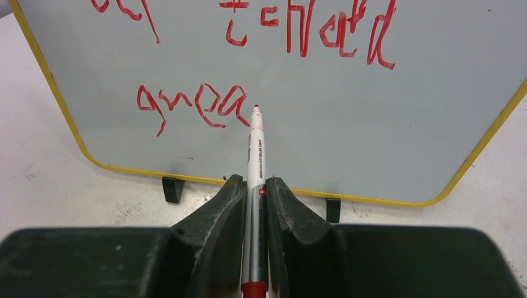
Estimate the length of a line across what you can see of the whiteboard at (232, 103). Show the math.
True size ≈ 35.5 cm
Opposite edges: (58, 103), (517, 103)
Apparent size = 517 - 58 = 459 px
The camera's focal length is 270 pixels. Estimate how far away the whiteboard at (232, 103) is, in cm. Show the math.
Depth = focal length * true size / apparent size = 270 * 35.5 / 459 = 20.9 cm
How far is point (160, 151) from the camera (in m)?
0.257
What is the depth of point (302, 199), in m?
0.282
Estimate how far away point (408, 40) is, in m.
0.168
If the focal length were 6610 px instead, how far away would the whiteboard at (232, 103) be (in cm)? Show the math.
Depth = focal length * true size / apparent size = 6610 * 35.5 / 459 = 511.2 cm
